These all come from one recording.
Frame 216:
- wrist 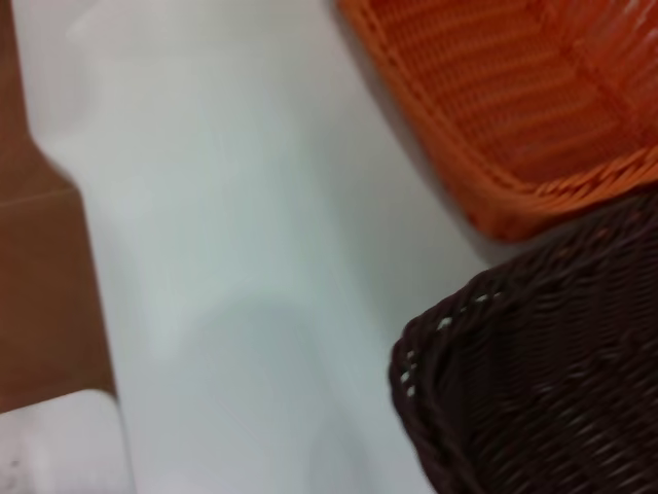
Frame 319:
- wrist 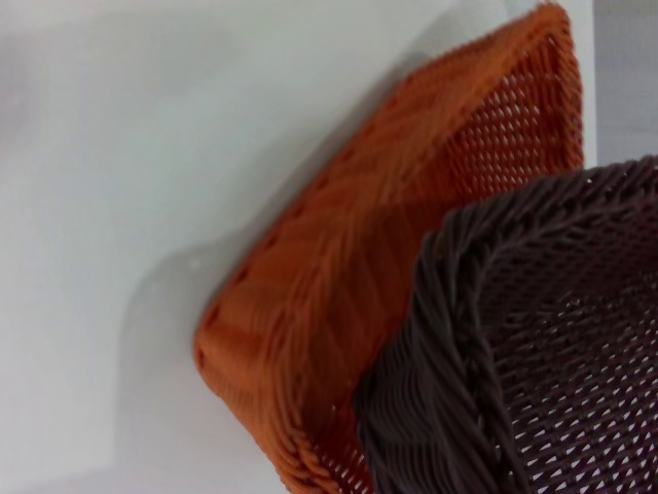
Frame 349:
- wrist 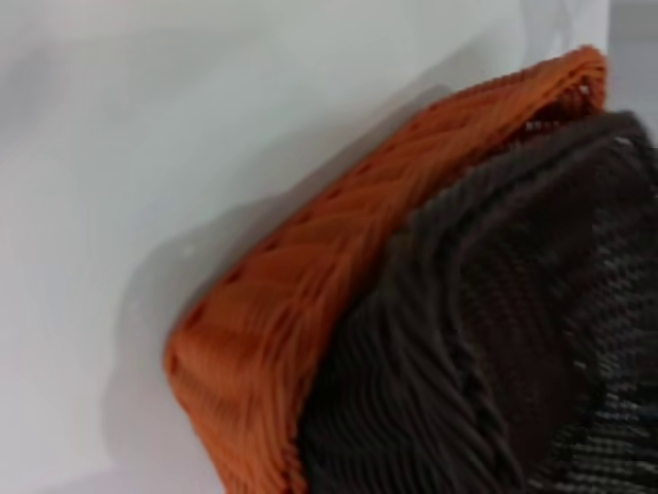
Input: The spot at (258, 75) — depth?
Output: Roughly 26.6 centimetres.
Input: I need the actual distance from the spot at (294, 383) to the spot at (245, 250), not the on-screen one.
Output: Roughly 10.4 centimetres.
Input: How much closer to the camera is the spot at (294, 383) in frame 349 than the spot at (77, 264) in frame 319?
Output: 5.4 centimetres.
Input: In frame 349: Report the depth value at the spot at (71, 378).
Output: Roughly 23.1 centimetres.
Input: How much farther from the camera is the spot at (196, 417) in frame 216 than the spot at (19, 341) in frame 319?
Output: 7.9 centimetres.
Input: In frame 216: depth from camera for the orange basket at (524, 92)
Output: Roughly 41.2 centimetres.
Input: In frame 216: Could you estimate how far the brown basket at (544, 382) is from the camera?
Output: Roughly 31.2 centimetres.
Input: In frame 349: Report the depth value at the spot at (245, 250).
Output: Roughly 28.7 centimetres.
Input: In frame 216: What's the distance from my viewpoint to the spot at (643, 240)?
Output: Roughly 28.0 centimetres.
